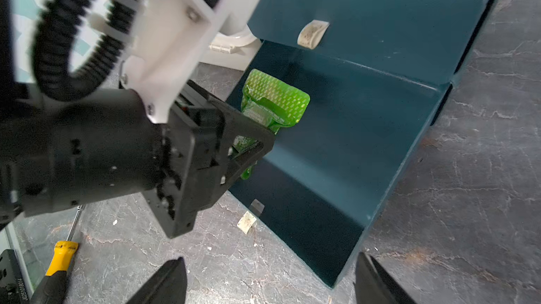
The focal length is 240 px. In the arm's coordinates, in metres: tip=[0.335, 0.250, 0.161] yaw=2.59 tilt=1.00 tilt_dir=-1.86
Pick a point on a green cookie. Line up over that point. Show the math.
Green cookie: pixel (275, 101)
Spot straight below the gripper: (327, 279)
Offset right in the image ≈ -0.020 m
Offset up in the image ≈ 0.135 m
Image right, in the arm's axes = (cos(yaw), sin(yaw)) = (cos(2.59), sin(2.59)) = (-0.852, 0.524)
Image up, in the arm's axes = (-sin(yaw), cos(yaw)) = (-0.524, -0.852)
Move = offset right × image right + offset up × image up = -0.020 × (-0.852, 0.524) + 0.135 × (-0.524, -0.852) = (-0.054, -0.126) m
Goal = tip + move = (0.335, 0.250) + (-0.054, -0.126) = (0.281, 0.124) m
Distance to move = √((-0.054)² + (-0.126)²) = 0.137 m
Lined up to begin with (within 0.02 m)? 0.137 ≥ 0.02, so no
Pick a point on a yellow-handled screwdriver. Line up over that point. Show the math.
Yellow-handled screwdriver: pixel (47, 287)
Spot straight below the gripper: (327, 279)
Offset right in the image ≈ -0.367 m
Offset up in the image ≈ -0.014 m
Image right, in the arm's axes = (cos(yaw), sin(yaw)) = (cos(2.59), sin(2.59)) = (-0.852, 0.524)
Image up, in the arm's axes = (-sin(yaw), cos(yaw)) = (-0.524, -0.852)
Move = offset right × image right + offset up × image up = -0.367 × (-0.852, 0.524) + (-0.014) × (-0.524, -0.852) = (0.320, -0.180) m
Goal = tip + move = (0.335, 0.250) + (0.320, -0.180) = (0.655, 0.070) m
Distance to move = √(0.320² + (-0.180)²) = 0.367 m
Lined up to begin with (within 0.02 m)? 0.367 ≥ 0.02, so no
